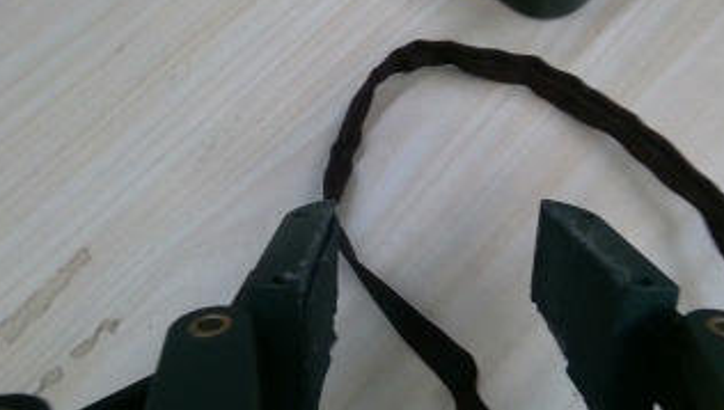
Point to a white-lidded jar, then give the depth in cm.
This photo doesn't show any white-lidded jar.
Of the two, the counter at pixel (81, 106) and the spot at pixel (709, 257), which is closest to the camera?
The nearer one is the spot at pixel (709, 257).
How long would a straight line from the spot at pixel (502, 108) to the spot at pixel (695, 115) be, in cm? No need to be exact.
Close to 6 cm.
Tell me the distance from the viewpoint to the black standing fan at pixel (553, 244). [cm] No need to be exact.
This photo doesn't show any black standing fan.
